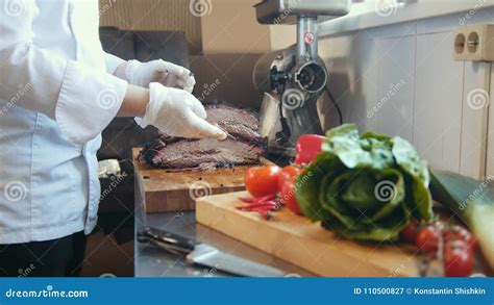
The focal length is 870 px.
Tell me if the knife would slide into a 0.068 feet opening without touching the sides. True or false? False
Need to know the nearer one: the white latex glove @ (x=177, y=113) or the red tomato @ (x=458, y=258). The red tomato
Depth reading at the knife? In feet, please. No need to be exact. 5 feet
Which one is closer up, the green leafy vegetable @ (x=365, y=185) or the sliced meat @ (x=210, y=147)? The green leafy vegetable
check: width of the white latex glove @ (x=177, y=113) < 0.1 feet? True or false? False
